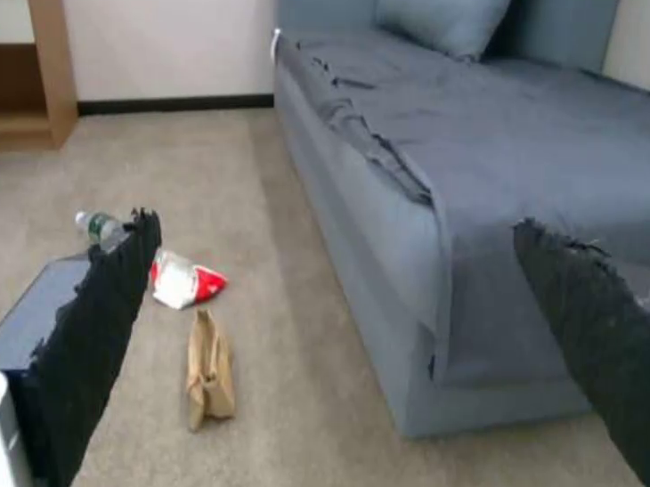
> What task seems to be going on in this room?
Picking up litter from the floor
> Estimate the true distance between point (110, 84) and the bottle near (98, 224).
94.2 cm
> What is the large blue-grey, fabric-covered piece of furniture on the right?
It is a sofa or daybed.
> What's the distance from my viewpoint to point (257, 292)?
94.7 cm
> What depth does the camera see the bottle near (98, 224) at?
99.1 cm
> Of point (110, 84) and point (377, 114), which has the smaller depth?
Point (377, 114)
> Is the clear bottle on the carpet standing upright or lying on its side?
The bottle is lying on its side.
